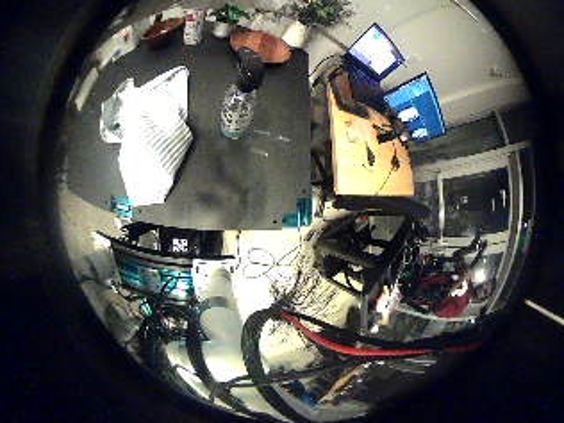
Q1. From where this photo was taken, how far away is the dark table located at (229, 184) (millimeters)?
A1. 328 mm

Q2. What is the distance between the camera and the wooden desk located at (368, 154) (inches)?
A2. 22.4 in

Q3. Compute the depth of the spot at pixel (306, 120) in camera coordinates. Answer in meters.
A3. 0.399 m

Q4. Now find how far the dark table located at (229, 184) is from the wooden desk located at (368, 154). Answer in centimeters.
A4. 67.5 cm

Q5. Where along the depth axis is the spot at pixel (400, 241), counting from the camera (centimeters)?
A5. 64.2 cm

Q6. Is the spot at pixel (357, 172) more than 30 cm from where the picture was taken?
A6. yes

